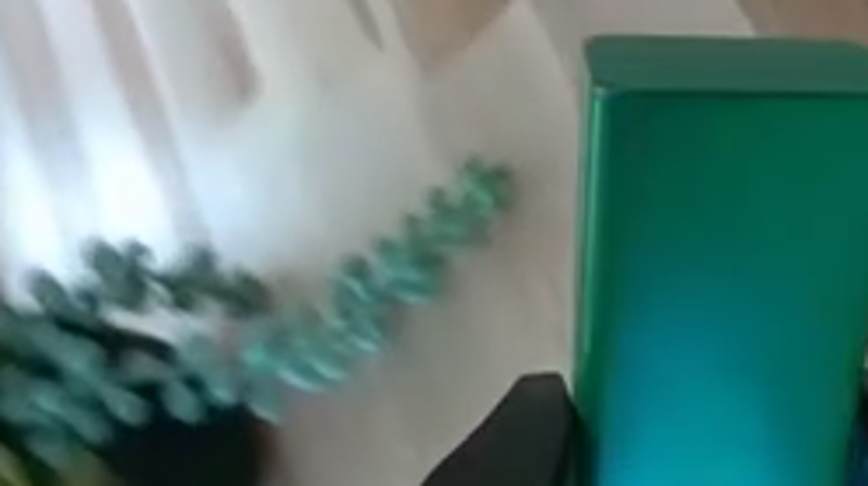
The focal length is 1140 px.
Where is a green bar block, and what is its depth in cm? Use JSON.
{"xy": [743, 127], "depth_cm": 8.3}
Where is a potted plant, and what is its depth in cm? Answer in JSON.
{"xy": [5, 452], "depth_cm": 27.2}
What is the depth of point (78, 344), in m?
0.277
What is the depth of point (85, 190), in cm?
39.6
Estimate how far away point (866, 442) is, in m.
0.091
